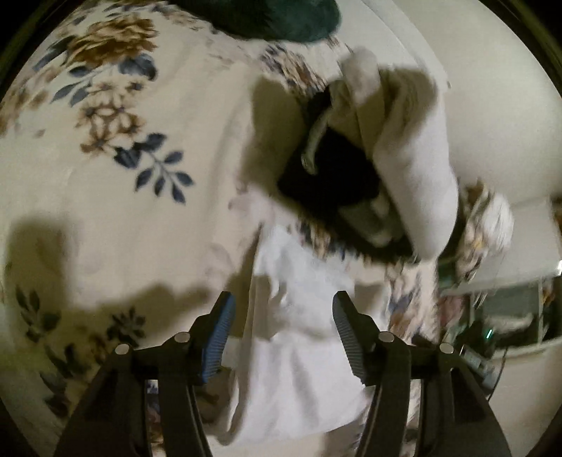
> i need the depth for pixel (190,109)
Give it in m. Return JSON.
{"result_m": 0.18}
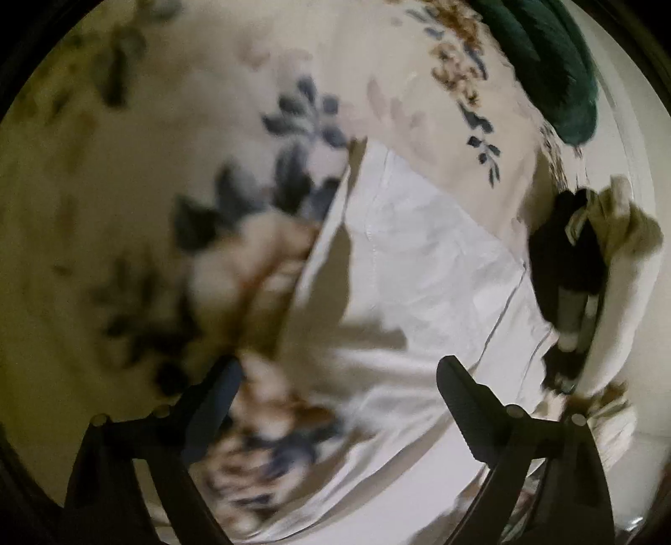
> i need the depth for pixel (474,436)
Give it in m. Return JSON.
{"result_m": 0.07}
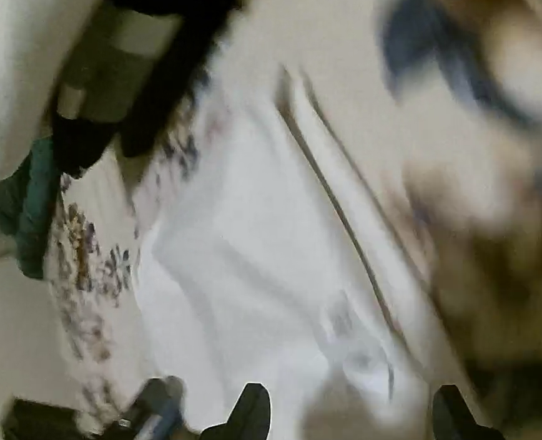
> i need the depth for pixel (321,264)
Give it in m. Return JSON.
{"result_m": 0.18}
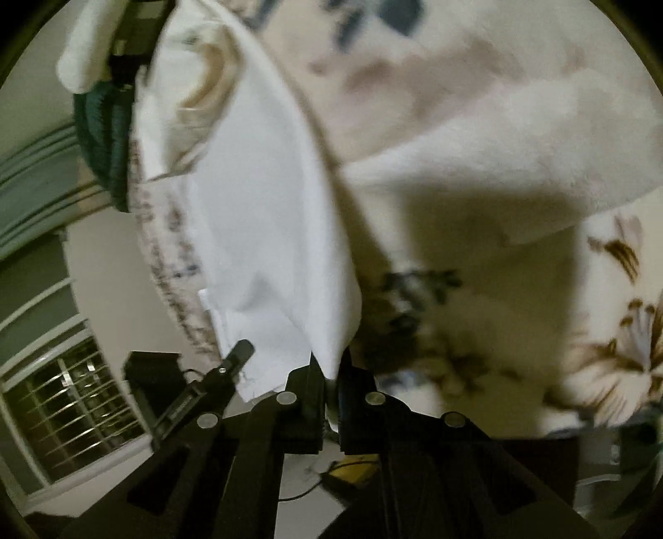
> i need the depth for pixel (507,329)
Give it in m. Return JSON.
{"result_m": 0.10}
